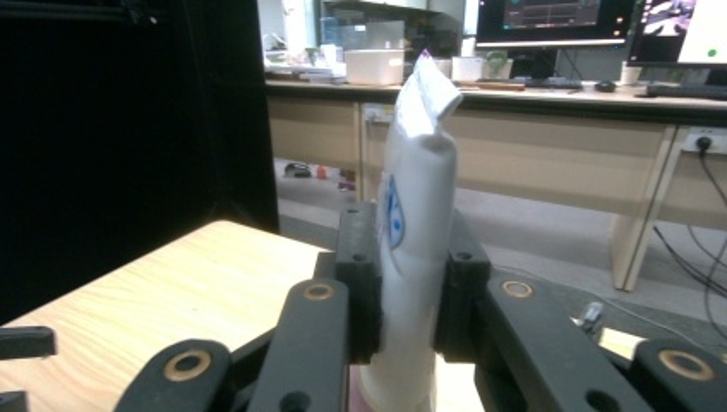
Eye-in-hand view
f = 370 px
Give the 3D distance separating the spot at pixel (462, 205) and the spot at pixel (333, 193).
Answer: roughly 82 centimetres
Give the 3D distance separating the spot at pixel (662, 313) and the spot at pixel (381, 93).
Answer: roughly 131 centimetres
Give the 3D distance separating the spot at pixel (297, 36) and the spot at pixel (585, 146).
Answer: roughly 423 centimetres
